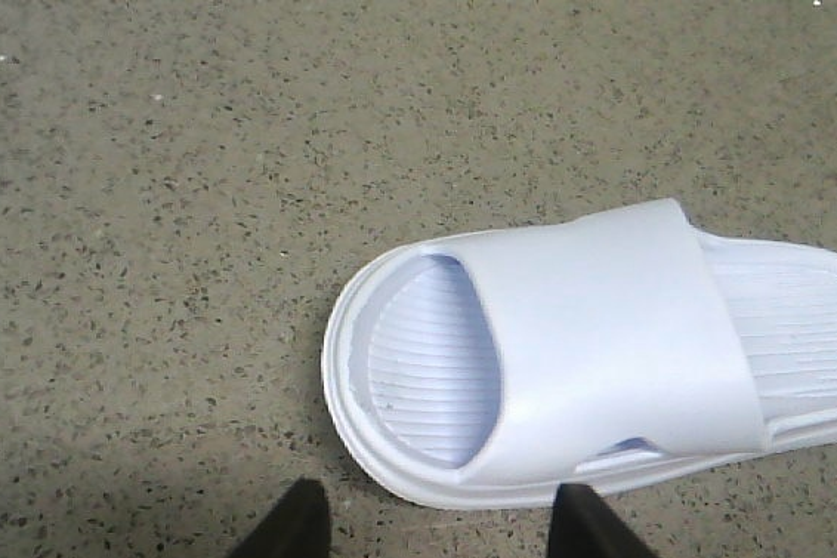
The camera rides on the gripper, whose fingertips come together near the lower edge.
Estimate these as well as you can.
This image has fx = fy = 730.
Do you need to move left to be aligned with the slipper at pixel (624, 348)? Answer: no
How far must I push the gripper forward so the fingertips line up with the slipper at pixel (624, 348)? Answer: 10.8 centimetres in the pointing direction.
